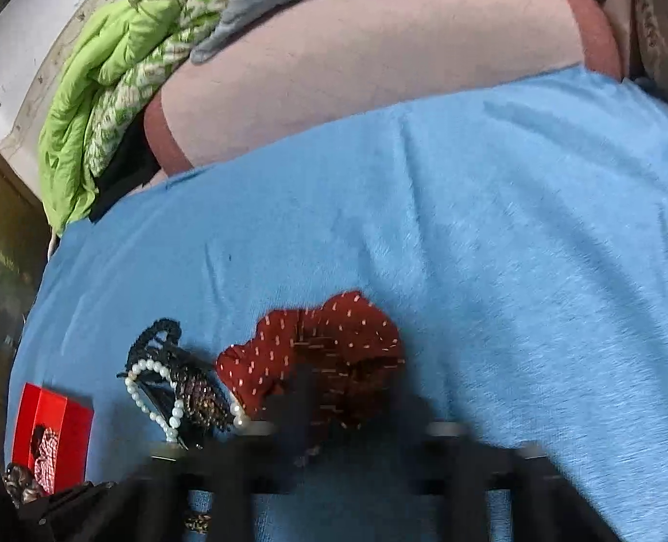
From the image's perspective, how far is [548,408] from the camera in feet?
0.302

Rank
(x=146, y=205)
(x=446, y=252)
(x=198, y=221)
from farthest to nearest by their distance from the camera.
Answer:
(x=146, y=205) → (x=198, y=221) → (x=446, y=252)

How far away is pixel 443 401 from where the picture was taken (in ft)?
0.380

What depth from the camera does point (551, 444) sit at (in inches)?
3.24

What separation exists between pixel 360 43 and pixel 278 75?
112 millimetres

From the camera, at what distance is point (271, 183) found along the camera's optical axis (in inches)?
11.20

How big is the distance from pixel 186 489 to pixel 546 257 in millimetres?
185

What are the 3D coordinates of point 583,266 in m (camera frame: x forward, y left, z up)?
(0.118, -0.133, 0.006)

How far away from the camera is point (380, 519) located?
9.3 centimetres

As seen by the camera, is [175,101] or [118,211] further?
[118,211]

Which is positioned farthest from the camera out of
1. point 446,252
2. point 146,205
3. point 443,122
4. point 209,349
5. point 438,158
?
point 146,205

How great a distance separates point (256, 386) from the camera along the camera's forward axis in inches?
4.97

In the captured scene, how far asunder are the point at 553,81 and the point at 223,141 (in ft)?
1.516

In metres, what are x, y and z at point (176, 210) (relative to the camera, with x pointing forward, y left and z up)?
(0.353, 0.211, 0.084)

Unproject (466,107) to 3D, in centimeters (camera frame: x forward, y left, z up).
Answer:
(25.1, -13.3, 17.1)

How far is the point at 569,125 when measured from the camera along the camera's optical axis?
0.587 feet

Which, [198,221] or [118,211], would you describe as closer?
[198,221]

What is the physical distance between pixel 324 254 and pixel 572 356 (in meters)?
0.156

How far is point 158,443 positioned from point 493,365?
21.4 cm

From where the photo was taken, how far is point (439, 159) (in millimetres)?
210

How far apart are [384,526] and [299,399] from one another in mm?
72

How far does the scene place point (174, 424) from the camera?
11.7 centimetres

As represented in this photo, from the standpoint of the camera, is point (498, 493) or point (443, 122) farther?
point (443, 122)
